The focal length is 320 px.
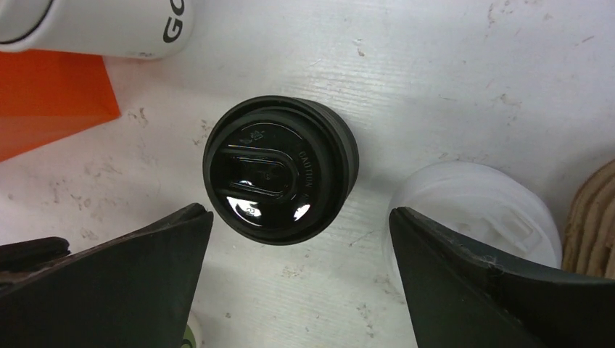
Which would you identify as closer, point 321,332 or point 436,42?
point 436,42

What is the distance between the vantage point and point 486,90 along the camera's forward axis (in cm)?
19.4

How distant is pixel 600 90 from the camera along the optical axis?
0.18 meters

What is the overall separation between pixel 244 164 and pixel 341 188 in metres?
0.06

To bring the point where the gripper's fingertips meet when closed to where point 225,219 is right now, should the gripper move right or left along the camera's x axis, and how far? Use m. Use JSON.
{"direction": "left", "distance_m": 0.043}

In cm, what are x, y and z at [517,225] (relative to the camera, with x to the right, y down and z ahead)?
(10.2, 2.5, 15.0)

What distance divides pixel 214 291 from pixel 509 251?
228 millimetres

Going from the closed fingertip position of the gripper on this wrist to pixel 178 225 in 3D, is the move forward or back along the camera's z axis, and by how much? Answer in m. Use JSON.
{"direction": "back", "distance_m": 0.035}

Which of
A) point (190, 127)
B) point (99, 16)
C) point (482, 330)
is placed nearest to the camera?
point (482, 330)

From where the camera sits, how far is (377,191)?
0.22 m

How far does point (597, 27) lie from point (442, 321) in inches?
7.61

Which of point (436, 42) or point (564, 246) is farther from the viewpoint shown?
point (436, 42)

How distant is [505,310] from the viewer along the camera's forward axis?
6.6 centimetres

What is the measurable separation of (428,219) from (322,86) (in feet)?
0.43

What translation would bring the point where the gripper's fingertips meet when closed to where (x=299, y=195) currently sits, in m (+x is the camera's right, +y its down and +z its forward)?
(0.000, -0.006, 0.021)

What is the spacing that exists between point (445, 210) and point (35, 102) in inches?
10.29

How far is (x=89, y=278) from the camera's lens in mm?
68

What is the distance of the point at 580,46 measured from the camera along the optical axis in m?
0.18

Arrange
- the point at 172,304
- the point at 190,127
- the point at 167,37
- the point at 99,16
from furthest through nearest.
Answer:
1. the point at 190,127
2. the point at 167,37
3. the point at 99,16
4. the point at 172,304

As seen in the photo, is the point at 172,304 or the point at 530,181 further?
the point at 530,181

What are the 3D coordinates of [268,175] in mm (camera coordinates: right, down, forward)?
(-20, 1, 173)

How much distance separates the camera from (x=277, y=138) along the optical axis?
168 millimetres

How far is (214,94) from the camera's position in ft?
0.79

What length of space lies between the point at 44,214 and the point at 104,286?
0.32 m

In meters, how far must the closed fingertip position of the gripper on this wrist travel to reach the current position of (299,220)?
0.03

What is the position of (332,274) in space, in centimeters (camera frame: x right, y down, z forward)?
(2.1, 7.8, 24.4)

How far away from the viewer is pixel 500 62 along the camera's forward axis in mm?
190
